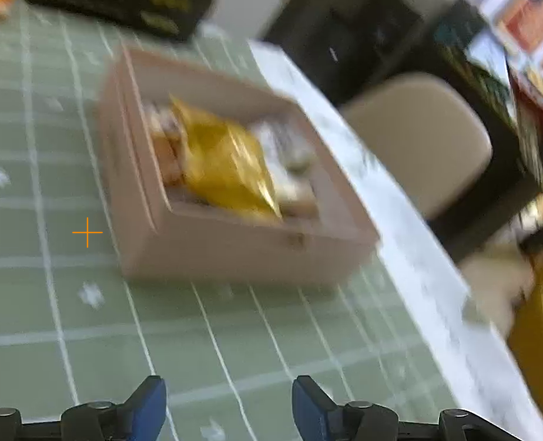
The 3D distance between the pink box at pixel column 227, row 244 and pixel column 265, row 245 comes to 2.9 cm.
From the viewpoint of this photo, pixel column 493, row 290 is 271.5 cm away.
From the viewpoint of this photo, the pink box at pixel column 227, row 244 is 27.5 cm away.
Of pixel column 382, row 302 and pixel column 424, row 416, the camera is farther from pixel column 382, row 302.
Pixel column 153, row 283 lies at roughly 27.5 cm from the camera.
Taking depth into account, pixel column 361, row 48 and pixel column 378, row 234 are 213.5 cm apart.
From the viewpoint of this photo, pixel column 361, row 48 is 222.3 cm away.
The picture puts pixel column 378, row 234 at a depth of 35.3 cm.
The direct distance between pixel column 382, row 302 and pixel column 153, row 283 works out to 23.9 cm.
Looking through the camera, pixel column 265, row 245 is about 29.0 cm away.
